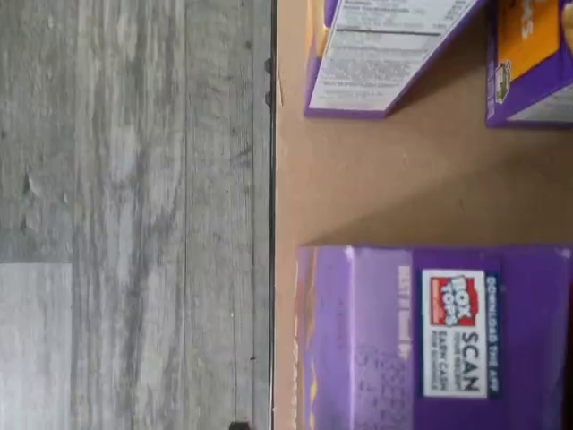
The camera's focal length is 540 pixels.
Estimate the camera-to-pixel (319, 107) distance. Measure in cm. ~28.9 cm.
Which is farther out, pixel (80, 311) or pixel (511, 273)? Pixel (80, 311).
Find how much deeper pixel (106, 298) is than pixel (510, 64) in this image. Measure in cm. ~9.1 cm.
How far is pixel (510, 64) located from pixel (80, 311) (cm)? ~30.7 cm.
